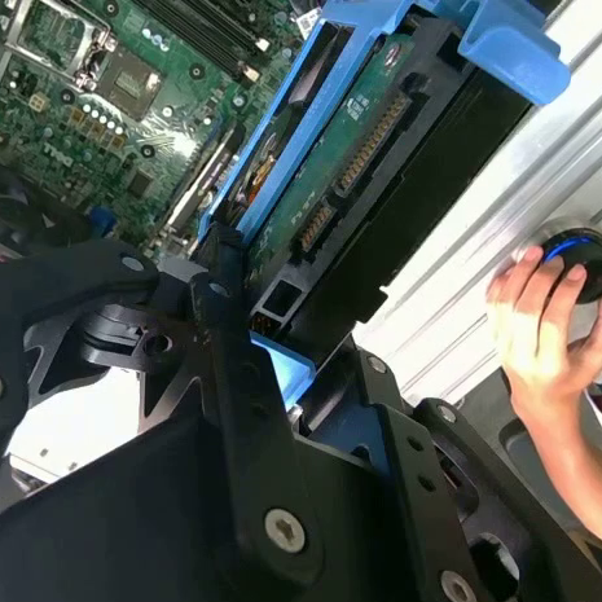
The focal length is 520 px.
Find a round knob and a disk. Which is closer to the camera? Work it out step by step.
Round knob: at (583, 259), depth ≈ 41.7 cm
Disk: at (345, 154), depth ≈ 11.0 cm
Depths: 11.0 < 41.7
Answer: disk
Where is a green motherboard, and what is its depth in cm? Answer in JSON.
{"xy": [104, 97], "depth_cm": 40.2}
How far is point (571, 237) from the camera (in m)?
0.432
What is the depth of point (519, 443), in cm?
63.4
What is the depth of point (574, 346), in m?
0.465
